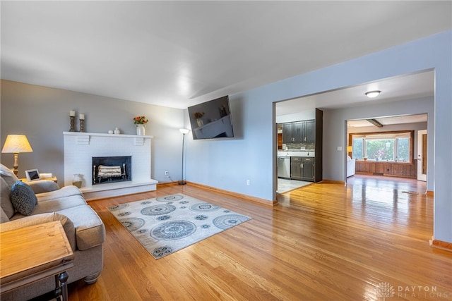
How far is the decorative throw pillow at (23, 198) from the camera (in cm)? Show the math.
Edge pixels: (23, 182), (23, 215)
Physical size: about 30.8 cm
Size in pixels = 215 - 182 = 33 px
Focal length: about 190 px
Distance = focal length * physical size / size in pixels = 190 * 30.8 / 33 = 177.3 cm
